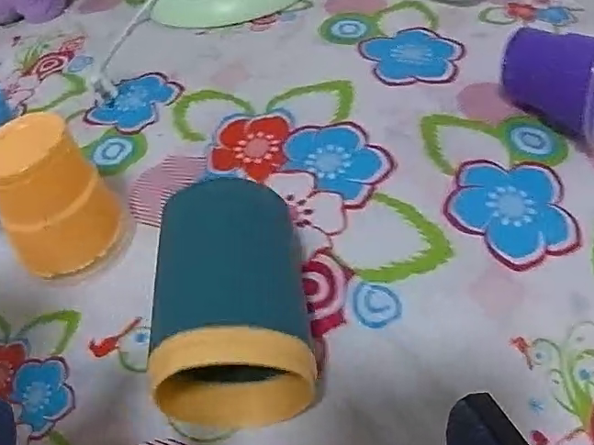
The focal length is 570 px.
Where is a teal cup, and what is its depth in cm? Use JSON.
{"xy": [228, 290], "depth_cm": 21.8}
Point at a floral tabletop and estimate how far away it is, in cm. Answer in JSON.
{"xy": [465, 350], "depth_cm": 24.1}
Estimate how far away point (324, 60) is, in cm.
42.5
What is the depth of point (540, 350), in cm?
23.2
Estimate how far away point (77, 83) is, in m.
0.474
